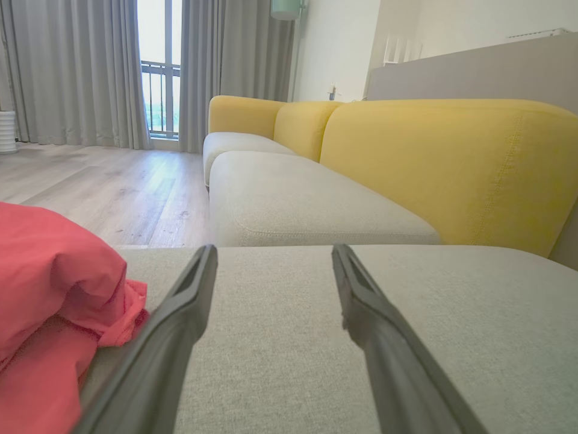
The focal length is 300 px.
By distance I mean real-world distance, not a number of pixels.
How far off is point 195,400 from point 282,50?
149.12 inches

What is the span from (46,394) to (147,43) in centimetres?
387.4

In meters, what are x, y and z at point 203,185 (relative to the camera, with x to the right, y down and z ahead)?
(-0.626, -0.228, 2.146)

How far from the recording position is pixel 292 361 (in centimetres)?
23.8

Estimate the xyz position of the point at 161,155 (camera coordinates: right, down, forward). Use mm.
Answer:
(-1364, -663, 3108)

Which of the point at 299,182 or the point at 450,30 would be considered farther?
the point at 450,30

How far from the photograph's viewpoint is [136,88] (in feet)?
10.230

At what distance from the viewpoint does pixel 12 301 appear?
5.46 inches

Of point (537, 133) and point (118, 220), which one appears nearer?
point (537, 133)

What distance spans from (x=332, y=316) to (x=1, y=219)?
287 mm

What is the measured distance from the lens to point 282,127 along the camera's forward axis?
2.476 meters

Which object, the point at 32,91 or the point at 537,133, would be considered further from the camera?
the point at 32,91

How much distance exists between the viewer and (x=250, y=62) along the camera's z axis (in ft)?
10.973

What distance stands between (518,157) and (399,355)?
2.655 feet

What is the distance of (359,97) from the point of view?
1.929 m

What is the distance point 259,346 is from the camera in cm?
24.9

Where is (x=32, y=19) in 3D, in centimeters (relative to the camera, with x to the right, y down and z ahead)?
(-246.8, -191.7, 265.4)

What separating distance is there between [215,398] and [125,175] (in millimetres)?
2309

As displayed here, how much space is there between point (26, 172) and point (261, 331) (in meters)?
2.505

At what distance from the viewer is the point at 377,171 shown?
1.154 m

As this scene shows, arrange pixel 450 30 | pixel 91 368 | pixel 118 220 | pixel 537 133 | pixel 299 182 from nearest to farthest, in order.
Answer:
pixel 91 368, pixel 537 133, pixel 299 182, pixel 118 220, pixel 450 30

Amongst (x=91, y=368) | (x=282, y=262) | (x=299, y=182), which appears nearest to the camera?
(x=91, y=368)

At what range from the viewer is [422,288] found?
38.5 centimetres
